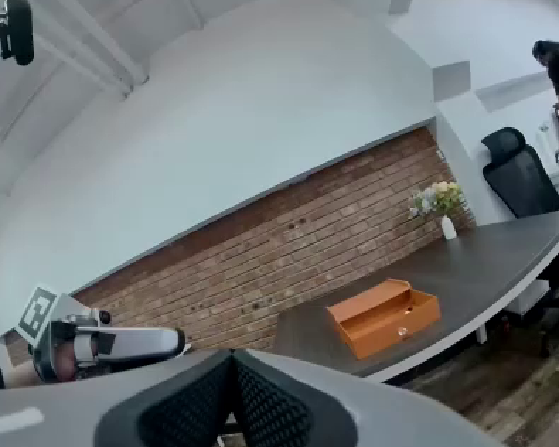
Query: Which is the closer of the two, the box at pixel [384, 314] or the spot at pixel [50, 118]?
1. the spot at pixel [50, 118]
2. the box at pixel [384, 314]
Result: 2.
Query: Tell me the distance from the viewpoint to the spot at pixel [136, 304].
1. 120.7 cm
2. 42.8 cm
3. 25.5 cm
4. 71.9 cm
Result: 1.
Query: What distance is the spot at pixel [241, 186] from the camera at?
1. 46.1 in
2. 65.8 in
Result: 1.
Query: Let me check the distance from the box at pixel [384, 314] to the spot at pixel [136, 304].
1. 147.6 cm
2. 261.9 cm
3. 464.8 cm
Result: 1.
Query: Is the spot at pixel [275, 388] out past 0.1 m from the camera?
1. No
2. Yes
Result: 1.
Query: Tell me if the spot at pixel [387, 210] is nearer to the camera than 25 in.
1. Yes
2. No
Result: 2.
